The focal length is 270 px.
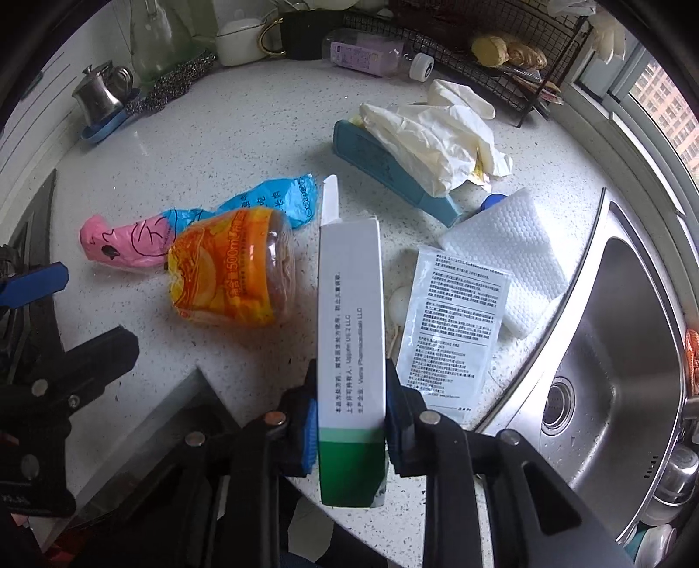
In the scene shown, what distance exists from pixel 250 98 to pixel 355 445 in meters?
0.32

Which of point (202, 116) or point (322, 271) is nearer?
point (322, 271)

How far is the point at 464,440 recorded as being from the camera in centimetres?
6.1

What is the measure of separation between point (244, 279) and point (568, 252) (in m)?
0.26

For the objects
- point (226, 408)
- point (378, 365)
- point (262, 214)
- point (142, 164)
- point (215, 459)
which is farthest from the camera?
point (142, 164)

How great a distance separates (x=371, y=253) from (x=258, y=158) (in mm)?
156

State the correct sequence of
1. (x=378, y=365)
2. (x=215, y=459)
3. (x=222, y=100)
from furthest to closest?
(x=222, y=100)
(x=378, y=365)
(x=215, y=459)

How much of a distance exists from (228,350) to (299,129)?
0.621 feet

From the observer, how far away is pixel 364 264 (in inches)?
3.80

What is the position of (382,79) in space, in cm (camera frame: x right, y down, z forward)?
(3.4, -25.2, 23.1)

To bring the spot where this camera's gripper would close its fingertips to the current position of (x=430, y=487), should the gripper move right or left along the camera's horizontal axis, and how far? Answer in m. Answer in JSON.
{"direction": "right", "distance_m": 0.018}

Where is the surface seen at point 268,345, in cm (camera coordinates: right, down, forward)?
(-5.0, 2.8, 15.2)

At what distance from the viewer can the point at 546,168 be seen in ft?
0.70

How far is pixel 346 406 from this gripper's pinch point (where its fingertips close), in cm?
4.5

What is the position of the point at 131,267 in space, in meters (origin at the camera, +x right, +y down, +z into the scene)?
(-0.166, -0.023, 0.149)

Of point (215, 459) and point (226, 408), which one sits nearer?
point (215, 459)

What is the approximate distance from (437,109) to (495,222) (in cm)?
8.5

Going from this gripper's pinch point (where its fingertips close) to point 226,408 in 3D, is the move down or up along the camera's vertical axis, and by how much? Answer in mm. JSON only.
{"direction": "down", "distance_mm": 31}

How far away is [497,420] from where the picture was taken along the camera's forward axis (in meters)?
0.14

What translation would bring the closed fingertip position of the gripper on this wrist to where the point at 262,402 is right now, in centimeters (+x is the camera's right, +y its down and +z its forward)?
(-5.4, 2.5, 1.3)

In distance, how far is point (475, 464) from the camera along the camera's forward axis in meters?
0.06

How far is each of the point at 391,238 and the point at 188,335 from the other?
0.15 metres

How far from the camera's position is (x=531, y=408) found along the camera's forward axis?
150 mm

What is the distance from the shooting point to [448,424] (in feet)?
0.23

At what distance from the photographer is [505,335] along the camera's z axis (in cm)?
16.1

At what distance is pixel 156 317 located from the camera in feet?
0.49

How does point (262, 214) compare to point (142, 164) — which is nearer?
point (262, 214)
